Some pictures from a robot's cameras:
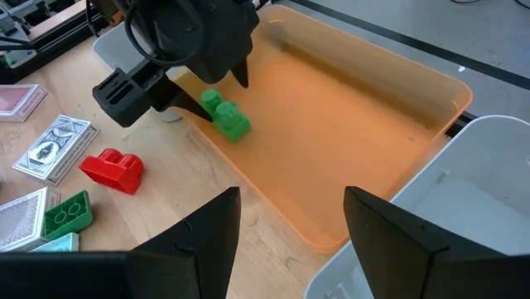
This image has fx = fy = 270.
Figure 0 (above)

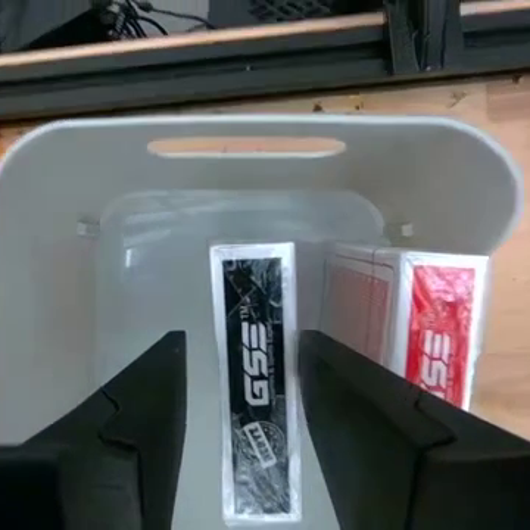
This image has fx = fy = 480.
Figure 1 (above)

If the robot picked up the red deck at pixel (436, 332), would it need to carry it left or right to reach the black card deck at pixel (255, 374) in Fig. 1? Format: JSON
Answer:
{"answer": "left"}
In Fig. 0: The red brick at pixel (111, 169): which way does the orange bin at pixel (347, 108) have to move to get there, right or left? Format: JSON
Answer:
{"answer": "left"}
